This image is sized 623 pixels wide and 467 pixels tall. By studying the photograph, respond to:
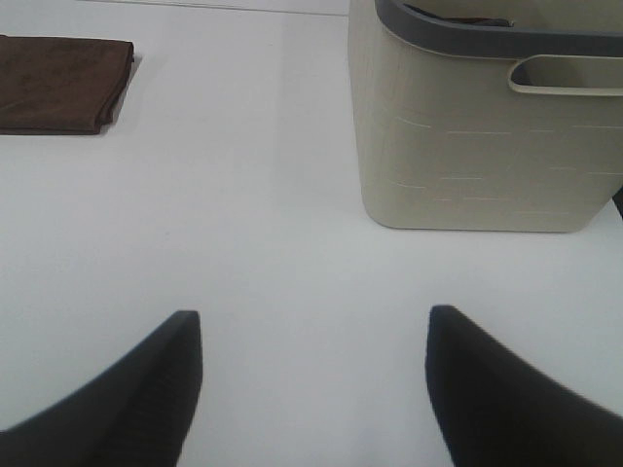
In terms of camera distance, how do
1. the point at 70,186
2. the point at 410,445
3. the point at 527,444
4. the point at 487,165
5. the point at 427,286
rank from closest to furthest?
the point at 527,444, the point at 410,445, the point at 487,165, the point at 427,286, the point at 70,186

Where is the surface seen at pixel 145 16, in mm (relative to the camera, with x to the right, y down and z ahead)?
(-227, -275, 671)

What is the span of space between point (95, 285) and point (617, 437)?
402mm

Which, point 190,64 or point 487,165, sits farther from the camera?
point 190,64

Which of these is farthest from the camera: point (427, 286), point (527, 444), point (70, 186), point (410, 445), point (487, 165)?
point (70, 186)

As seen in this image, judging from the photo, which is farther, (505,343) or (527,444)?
(505,343)

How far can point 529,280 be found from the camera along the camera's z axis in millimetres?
427

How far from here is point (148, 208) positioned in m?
0.458

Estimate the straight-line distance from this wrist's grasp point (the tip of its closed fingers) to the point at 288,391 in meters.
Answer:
0.254

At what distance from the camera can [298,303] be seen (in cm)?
40.2

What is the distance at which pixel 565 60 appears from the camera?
32.9cm

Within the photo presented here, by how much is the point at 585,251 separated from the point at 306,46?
1.357ft

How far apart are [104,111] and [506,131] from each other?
0.402m

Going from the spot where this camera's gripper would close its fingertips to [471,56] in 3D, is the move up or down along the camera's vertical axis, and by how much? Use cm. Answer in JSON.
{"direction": "up", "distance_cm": 12.7}

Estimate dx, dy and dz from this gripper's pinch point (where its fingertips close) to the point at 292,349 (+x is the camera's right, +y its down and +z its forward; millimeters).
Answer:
(-15, 71, 256)

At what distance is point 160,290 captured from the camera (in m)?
0.403

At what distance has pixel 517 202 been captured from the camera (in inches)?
16.23

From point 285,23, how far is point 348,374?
0.500 metres

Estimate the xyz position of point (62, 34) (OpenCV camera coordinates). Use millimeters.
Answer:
(-321, -235, 634)

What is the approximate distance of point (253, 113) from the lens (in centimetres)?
55.4

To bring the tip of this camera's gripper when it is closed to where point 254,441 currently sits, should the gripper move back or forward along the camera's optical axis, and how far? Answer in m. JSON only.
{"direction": "forward", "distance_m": 0.213}

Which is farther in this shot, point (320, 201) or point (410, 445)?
point (320, 201)

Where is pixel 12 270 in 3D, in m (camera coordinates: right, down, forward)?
(-0.249, 0.045, 0.408)

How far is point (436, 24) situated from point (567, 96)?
10.4 centimetres

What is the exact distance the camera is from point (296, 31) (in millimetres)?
667

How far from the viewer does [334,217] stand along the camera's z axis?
46.2 centimetres
